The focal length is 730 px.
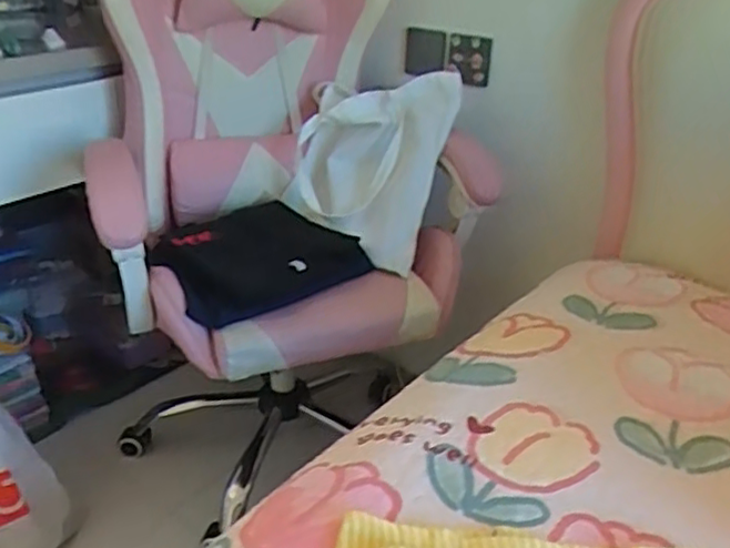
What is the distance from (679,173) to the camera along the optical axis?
1.157 m

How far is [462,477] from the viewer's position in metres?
0.713

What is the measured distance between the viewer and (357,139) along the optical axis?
4.266 ft

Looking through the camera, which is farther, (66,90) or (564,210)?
(564,210)

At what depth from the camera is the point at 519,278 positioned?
1328 millimetres

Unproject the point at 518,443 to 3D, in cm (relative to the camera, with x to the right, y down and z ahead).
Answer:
(16.1, 17.7, 76.2)

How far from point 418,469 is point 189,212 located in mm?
896

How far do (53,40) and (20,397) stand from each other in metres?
0.680

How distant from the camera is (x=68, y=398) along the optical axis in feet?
5.206

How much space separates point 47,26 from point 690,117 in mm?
956

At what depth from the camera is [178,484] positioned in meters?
1.327

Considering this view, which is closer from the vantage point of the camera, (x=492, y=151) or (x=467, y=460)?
(x=467, y=460)

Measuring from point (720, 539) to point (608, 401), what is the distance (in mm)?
194

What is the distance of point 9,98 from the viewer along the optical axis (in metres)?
1.058

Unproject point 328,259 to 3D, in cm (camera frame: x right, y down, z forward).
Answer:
(-5.8, -2.4, 116.7)

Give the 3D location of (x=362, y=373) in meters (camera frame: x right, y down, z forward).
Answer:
(-0.006, 0.205, 1.499)

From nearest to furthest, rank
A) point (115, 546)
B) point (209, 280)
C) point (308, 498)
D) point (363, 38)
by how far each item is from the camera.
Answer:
point (308, 498) → point (209, 280) → point (115, 546) → point (363, 38)

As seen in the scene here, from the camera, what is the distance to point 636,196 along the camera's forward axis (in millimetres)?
1231

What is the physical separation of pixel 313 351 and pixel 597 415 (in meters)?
0.415

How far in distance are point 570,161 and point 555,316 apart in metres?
0.380

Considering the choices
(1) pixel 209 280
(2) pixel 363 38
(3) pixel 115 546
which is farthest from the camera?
(2) pixel 363 38

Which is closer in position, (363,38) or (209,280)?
(209,280)

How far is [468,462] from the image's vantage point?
73.1cm
